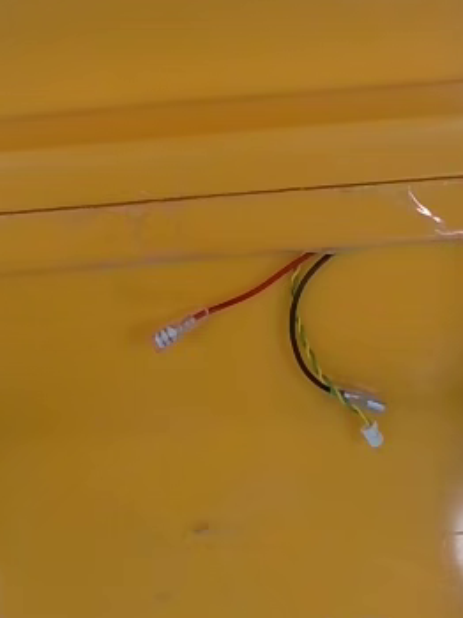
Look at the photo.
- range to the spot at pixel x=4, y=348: 9.8 inches
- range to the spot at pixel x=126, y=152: 6.6 inches
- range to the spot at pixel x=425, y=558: 11.5 inches
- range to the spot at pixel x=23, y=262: 6.9 inches
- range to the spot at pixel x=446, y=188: 6.9 inches
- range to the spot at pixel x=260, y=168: 6.8 inches
